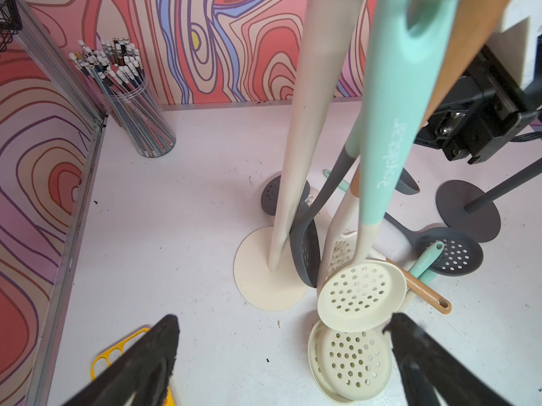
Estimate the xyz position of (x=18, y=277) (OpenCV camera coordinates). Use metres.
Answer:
(-0.381, 0.106, 0.369)

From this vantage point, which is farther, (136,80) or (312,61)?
(136,80)

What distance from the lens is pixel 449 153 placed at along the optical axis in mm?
216

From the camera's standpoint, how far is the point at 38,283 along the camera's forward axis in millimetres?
398

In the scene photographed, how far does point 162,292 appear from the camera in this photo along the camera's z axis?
0.39 m

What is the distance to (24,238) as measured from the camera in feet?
1.26

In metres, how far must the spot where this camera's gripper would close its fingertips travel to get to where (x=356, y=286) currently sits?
0.18

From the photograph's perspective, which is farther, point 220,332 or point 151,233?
point 151,233

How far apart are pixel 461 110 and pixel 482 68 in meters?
0.03

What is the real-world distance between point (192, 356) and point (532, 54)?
47.8 cm

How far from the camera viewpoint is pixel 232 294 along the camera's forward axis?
1.284 ft

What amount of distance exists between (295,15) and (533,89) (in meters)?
0.44

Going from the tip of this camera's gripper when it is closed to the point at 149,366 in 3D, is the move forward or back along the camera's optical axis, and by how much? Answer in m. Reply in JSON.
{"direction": "back", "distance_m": 0.017}

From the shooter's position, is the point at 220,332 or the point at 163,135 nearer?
the point at 220,332

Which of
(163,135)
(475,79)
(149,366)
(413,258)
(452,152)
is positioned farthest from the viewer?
(163,135)

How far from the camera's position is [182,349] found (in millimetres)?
357

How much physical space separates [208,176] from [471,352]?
560 mm

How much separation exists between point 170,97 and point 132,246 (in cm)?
35.3

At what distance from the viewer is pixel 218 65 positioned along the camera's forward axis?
525 mm

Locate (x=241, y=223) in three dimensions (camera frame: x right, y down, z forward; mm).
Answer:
(-57, 36, 447)

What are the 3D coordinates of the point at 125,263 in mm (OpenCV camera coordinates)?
(-248, 96, 407)

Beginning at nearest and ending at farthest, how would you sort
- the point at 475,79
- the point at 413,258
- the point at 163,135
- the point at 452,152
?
the point at 475,79 < the point at 452,152 < the point at 413,258 < the point at 163,135

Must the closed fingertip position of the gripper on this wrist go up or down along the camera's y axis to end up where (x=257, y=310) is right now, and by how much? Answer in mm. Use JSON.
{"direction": "down", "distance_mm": 119}

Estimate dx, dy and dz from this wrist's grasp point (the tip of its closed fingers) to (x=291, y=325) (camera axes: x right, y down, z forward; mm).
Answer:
(29, 139, 278)

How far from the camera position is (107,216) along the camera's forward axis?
0.44 meters

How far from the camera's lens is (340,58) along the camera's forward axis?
8.9 centimetres

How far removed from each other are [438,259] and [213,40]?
59.9 cm
